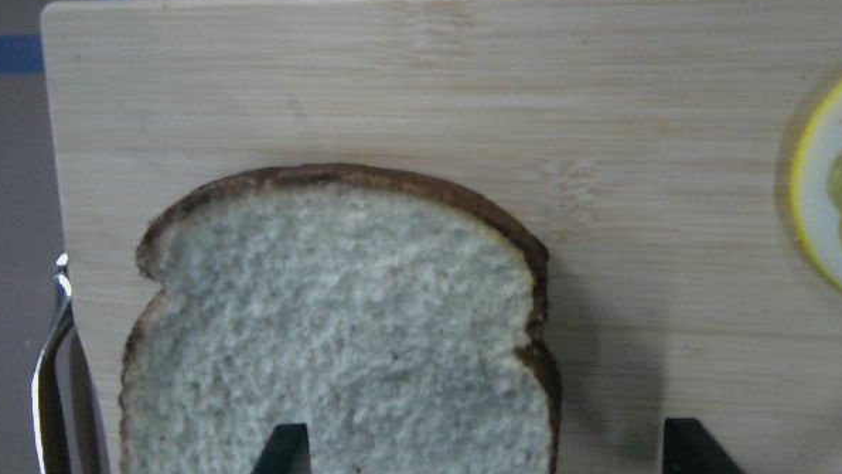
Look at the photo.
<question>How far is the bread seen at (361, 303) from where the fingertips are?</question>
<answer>My estimate: 4.9 centimeters.</answer>
